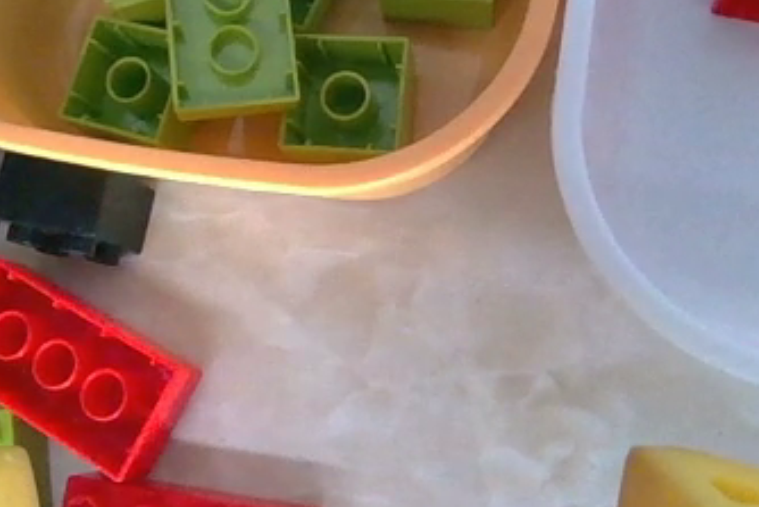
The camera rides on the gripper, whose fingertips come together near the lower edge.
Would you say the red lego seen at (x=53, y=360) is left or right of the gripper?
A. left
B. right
A.
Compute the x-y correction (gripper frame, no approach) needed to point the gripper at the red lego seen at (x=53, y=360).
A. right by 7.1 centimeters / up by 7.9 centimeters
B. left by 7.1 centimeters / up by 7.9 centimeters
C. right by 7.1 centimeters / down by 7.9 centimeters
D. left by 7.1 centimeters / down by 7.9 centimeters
D.
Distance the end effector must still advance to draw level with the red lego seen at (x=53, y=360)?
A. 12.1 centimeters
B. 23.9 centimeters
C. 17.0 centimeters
A.
